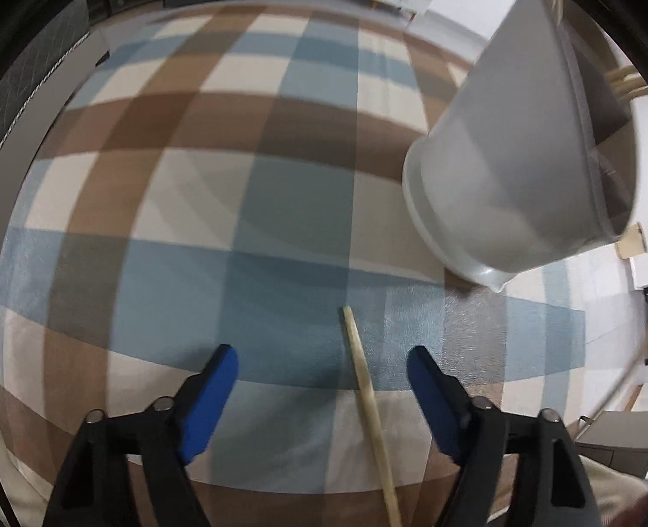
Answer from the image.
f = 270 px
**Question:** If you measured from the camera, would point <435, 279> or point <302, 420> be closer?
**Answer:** point <302, 420>

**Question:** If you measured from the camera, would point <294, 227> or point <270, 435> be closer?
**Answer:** point <270, 435>

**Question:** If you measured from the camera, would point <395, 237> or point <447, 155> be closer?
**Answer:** point <447, 155>

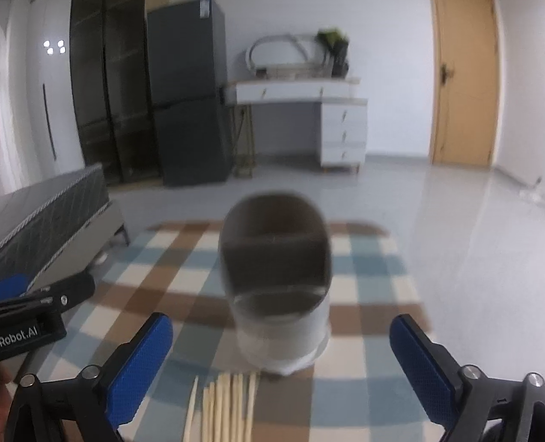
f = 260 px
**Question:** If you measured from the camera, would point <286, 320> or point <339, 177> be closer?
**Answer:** point <286, 320>

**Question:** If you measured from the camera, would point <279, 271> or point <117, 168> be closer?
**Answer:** point <279, 271>

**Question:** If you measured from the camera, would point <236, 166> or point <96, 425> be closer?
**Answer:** point <96, 425>

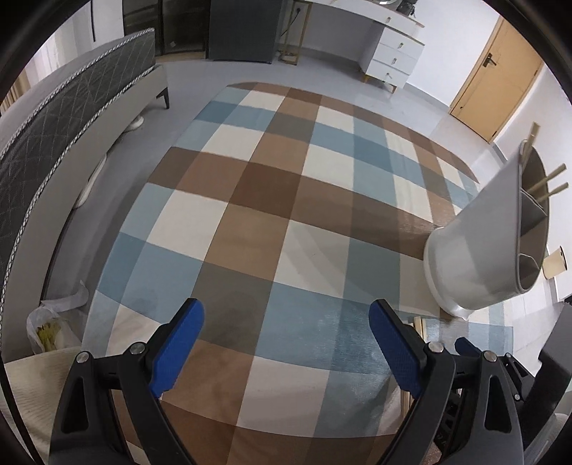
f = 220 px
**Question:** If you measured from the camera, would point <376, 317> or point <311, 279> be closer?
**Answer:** point <376, 317>

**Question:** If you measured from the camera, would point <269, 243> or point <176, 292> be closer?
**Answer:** point <176, 292>

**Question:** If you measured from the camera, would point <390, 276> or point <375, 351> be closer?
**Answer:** point <375, 351>

